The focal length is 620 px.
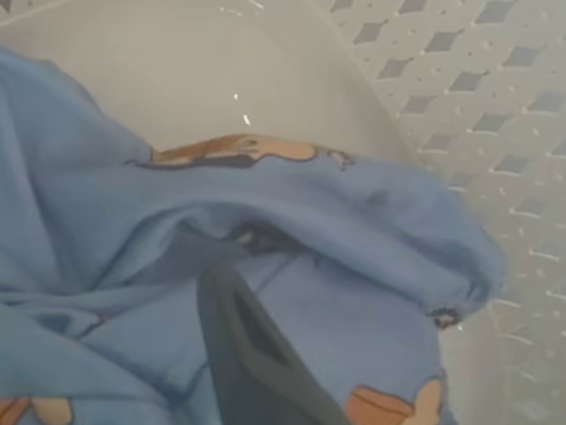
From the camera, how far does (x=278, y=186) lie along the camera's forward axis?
12.8cm

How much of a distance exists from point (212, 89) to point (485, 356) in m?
0.10

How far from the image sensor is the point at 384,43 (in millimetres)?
168

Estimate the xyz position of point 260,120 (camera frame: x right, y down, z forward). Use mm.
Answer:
(-6, -25, 171)

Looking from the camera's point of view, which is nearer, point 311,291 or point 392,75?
point 311,291

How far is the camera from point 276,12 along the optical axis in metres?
0.17

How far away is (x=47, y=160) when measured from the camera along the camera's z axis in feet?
0.39

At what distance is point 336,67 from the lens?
175 mm

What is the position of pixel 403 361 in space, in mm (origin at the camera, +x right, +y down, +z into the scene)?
(23, 30, 142)

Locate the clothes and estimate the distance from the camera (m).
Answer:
(43, 162), 0.119 m

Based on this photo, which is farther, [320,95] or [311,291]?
[320,95]

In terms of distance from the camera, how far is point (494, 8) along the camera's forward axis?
14.7 cm

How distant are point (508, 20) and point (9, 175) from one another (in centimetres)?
10.9

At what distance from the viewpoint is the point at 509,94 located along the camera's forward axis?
0.520 ft

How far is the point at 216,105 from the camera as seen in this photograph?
16.6 cm

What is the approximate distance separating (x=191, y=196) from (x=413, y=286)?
0.167 feet

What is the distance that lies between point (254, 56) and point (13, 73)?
0.07 m
